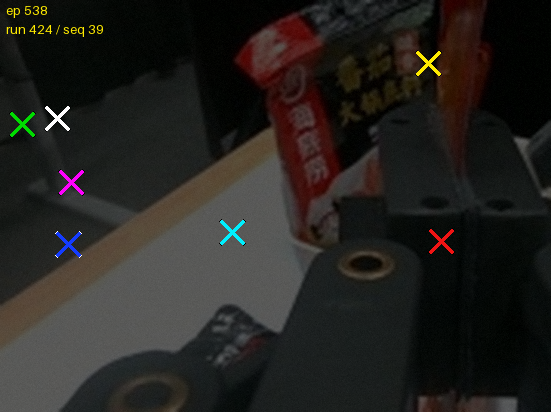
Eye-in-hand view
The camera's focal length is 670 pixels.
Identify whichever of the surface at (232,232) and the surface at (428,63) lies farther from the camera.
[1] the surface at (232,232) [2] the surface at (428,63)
1
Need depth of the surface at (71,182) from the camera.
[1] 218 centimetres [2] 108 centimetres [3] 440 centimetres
1
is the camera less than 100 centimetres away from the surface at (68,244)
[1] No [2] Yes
1
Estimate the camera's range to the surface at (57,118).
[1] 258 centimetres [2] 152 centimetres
1
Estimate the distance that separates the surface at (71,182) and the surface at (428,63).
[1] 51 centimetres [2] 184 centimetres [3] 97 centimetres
2
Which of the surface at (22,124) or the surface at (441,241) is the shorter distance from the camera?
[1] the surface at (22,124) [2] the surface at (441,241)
2
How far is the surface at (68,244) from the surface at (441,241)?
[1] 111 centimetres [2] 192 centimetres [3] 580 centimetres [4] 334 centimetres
2
